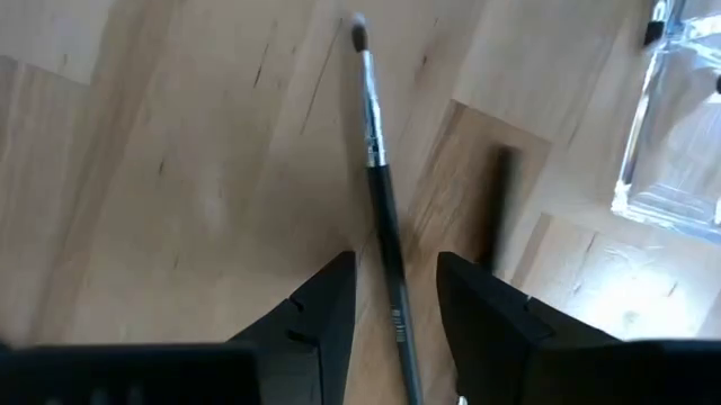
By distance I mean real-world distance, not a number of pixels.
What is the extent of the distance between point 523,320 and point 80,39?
114mm

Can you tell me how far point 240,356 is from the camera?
0.034 m

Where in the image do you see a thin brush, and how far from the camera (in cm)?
(377, 191), 10.5 cm

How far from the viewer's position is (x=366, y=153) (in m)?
0.103

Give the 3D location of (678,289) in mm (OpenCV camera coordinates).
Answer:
(118, 33, 137)

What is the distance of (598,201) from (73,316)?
0.161 m

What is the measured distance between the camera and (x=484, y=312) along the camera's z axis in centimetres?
7.3

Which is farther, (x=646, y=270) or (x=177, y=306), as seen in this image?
(x=646, y=270)

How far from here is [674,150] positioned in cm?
12.4

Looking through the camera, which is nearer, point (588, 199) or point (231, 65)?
point (231, 65)

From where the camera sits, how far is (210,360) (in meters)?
0.034

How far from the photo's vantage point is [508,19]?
10.4cm

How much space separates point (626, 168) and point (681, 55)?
0.039 meters

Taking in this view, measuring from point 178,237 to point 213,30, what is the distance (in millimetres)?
54

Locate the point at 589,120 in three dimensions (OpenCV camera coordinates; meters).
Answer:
(0.071, -0.026, 0.115)

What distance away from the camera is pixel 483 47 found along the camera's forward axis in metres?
0.104

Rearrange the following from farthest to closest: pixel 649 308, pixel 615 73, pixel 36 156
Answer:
1. pixel 649 308
2. pixel 615 73
3. pixel 36 156

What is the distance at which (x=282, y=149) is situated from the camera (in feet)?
0.322
